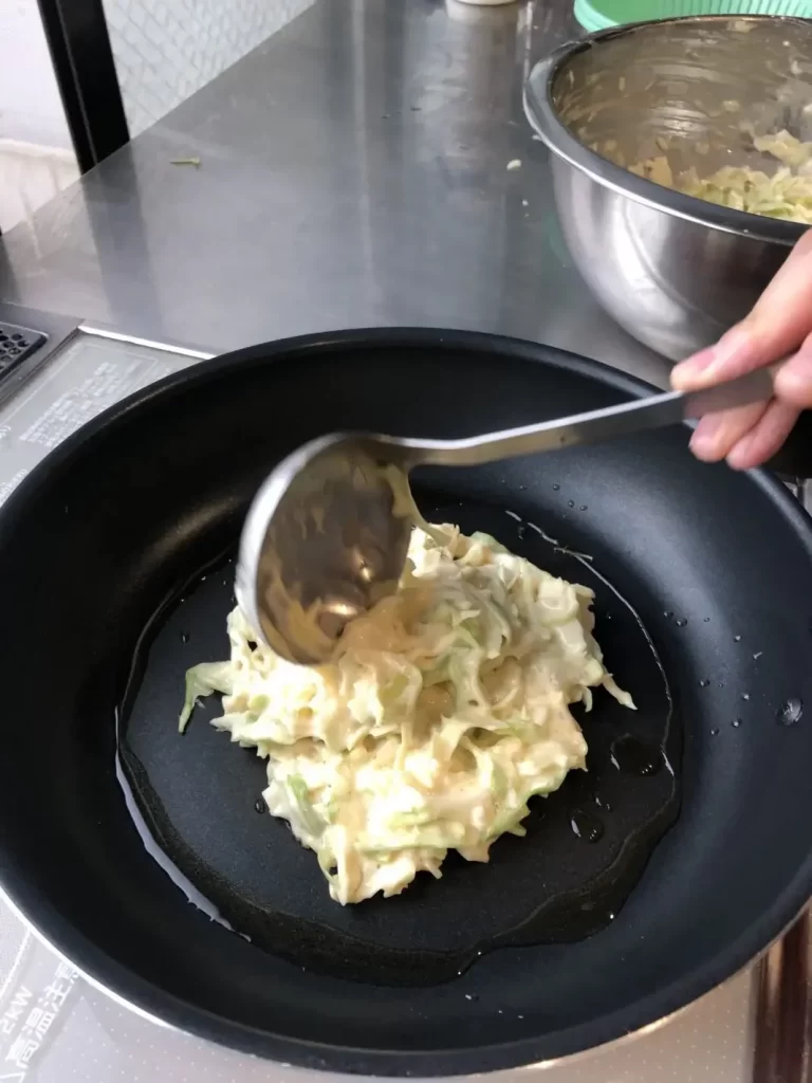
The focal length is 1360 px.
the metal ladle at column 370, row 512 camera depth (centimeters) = 47
